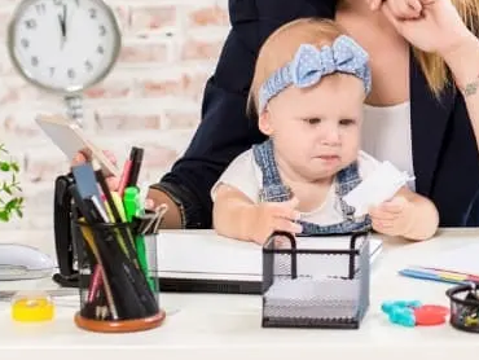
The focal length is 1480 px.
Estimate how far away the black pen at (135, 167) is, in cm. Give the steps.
Edges: (138, 146), (128, 188)
Real span across the line of sight ≈ 4.4 cm
Apparent span = √((138 − 128)² + (188 − 146)²) = 43 px
Depth = focal length × real span ÷ apparent span = 1480 × 4.4 ÷ 43 = 151.4 cm
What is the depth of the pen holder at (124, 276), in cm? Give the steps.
Edges: (119, 223), (119, 333)
Real span across the line of sight ≈ 10.9 cm
Apparent span = 333 − 223 = 110 px
Depth = focal length × real span ÷ apparent span = 1480 × 10.9 ÷ 110 = 146.7 cm
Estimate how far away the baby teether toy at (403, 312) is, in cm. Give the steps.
Edges: (380, 306), (420, 306)
Real span across the line of sight ≈ 4.0 cm
Apparent span = 420 − 380 = 40 px
Depth = focal length × real span ÷ apparent span = 1480 × 4.0 ÷ 40 = 148.0 cm
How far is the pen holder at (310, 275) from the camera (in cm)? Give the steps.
Edges: (262, 278), (371, 278)
Real span across the line of sight ≈ 11.2 cm
Apparent span = 371 − 262 = 109 px
Depth = focal length × real span ÷ apparent span = 1480 × 11.2 ÷ 109 = 152.1 cm
